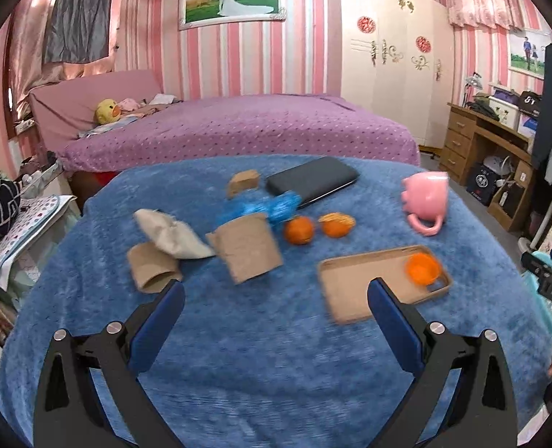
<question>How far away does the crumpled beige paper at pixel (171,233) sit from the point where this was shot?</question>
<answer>21.2 centimeters</answer>
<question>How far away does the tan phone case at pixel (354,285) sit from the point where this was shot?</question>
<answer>20.4 centimeters</answer>
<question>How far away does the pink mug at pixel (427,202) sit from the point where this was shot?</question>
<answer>26.4 centimeters</answer>
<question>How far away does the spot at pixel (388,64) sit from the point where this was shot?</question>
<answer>171.4 centimeters</answer>
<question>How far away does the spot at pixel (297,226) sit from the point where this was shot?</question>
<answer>25.2 centimeters</answer>
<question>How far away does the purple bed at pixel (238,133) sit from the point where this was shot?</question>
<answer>89.1 centimeters</answer>
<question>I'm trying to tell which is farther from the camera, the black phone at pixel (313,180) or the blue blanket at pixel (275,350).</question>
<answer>the black phone</answer>
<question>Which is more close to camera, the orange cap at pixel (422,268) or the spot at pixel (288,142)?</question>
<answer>the orange cap at pixel (422,268)</answer>
